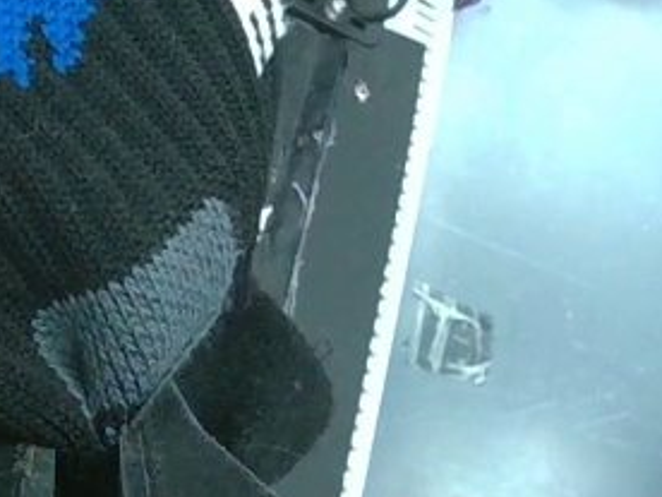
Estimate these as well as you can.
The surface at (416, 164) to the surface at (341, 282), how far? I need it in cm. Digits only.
9
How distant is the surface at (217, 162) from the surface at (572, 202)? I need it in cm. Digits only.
59
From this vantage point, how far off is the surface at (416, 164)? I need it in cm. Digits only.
62
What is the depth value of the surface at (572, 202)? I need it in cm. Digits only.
69
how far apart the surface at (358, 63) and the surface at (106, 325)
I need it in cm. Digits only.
53
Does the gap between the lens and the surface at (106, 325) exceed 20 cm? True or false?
false
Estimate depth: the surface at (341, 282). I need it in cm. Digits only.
57
